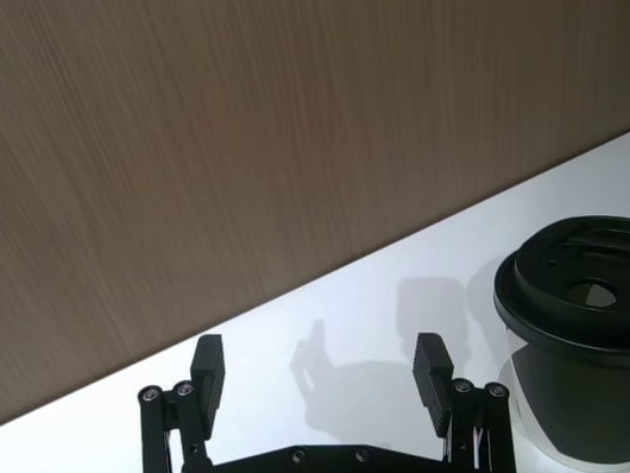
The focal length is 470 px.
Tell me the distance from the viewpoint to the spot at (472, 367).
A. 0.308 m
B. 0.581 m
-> A
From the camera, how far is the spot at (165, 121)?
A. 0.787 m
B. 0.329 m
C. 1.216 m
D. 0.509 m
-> B
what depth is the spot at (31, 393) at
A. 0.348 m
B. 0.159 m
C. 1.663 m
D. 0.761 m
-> A
